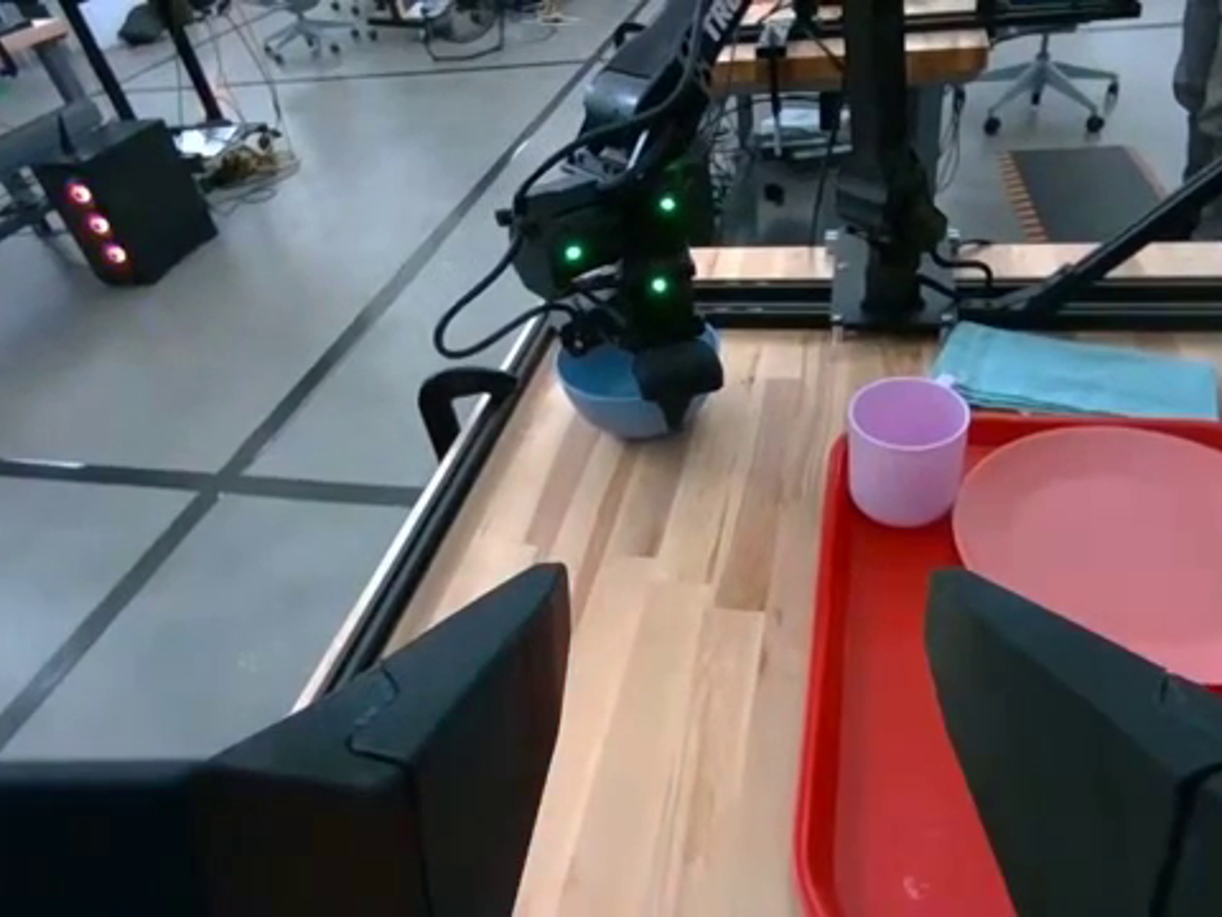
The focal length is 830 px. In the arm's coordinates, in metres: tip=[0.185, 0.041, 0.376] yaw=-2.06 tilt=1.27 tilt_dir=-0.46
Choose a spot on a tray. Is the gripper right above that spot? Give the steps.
Tray: at (892, 844)
Where the gripper would land: below the picture
Error right in the picture: about 0.061 m
Error up in the picture: about 0.168 m
Picture right, in the arm's axes = (cos(yaw), sin(yaw)) = (cos(-2.06), sin(-2.06)) = (-0.470, -0.883)
Picture up, in the arm's axes = (-sin(yaw), cos(yaw)) = (0.883, -0.470)
Move = error right * picture right + error up * picture up = 0.061 * (-0.470, -0.883) + 0.168 * (0.883, -0.470) = (0.120, -0.133) m
New position = tip + move = (0.185, 0.041) + (0.120, -0.133) = (0.305, -0.092) m
Distance to move = sqrt(0.120^2 + (-0.133)^2) = 0.179 m
Lined up (within 0.02 m)? 0.179 >= 0.02, so no
